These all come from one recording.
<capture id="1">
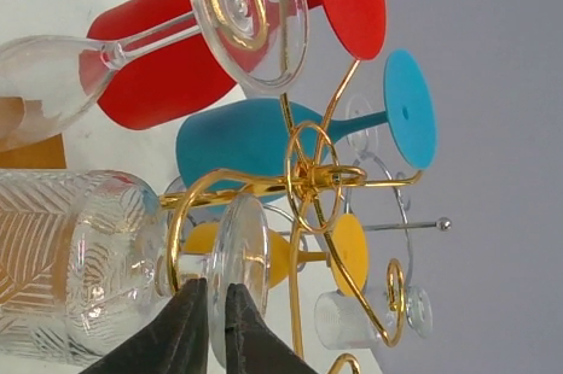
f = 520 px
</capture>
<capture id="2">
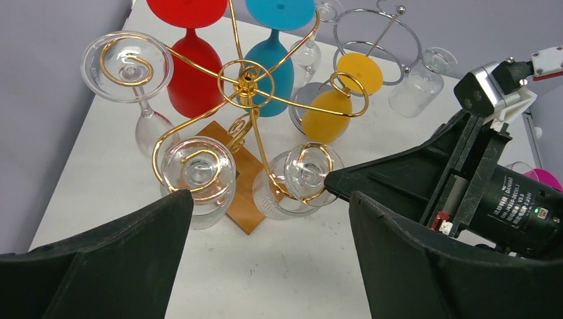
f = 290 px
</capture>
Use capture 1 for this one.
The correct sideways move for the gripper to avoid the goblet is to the right.
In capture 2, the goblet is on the left.
